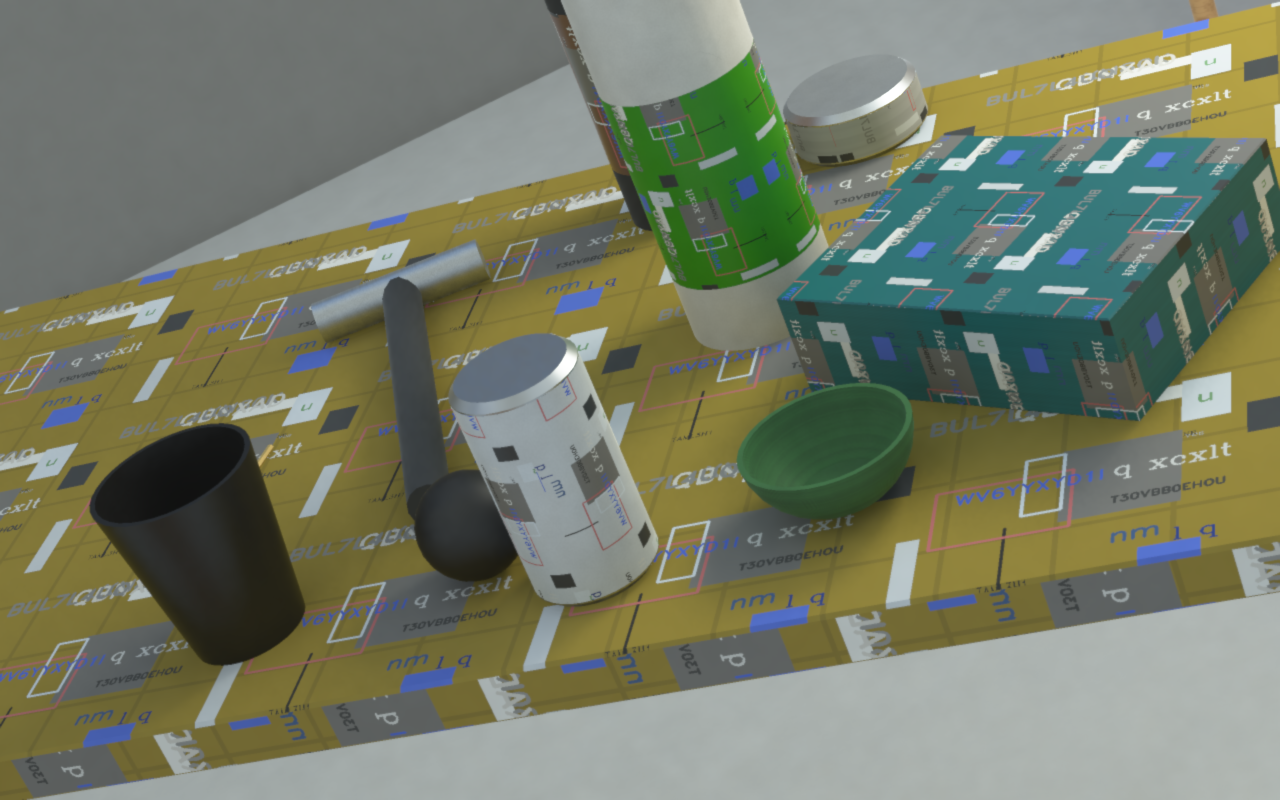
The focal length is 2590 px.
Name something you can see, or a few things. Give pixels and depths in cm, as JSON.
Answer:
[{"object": "box", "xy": [1040, 271], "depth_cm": 126.1}]

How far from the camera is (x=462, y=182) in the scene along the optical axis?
3.693 meters

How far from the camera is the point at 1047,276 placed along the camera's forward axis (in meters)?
1.254

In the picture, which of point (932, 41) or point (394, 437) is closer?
point (394, 437)

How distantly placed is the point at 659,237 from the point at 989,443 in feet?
0.818

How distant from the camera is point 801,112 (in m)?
1.579

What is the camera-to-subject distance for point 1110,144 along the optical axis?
1348 millimetres

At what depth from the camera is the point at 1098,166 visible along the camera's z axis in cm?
133.2

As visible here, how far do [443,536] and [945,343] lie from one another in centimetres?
26.6

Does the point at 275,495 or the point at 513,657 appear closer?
the point at 513,657

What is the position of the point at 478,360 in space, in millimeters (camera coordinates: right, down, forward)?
(-78, -19, 1247)

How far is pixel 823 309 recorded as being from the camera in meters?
1.317

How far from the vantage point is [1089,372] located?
1228mm

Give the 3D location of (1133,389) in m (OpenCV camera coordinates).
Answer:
(0.232, -0.005, 1.221)

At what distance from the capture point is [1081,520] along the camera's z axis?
3.861ft

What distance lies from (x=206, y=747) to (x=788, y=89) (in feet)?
7.799

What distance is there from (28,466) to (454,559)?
449 millimetres

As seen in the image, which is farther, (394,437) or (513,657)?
(394,437)
